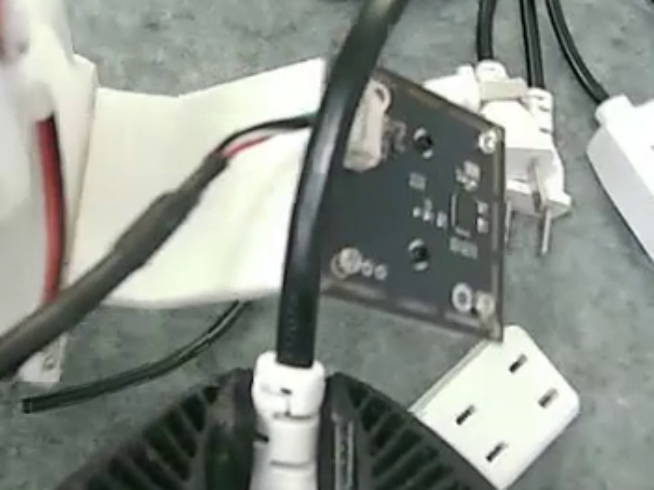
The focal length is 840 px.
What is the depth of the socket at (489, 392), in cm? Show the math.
True size ≈ 3.4 cm
Endpoints: (458, 361), (545, 448)
Apparent size = sqrt((545 - 458)^2 + (448 - 361)^2) = 123 px
Depth = focal length * true size / apparent size = 840 * 3.4 / 123 = 23.2 cm
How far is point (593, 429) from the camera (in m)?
0.245
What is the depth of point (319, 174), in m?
0.114
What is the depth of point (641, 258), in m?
0.264
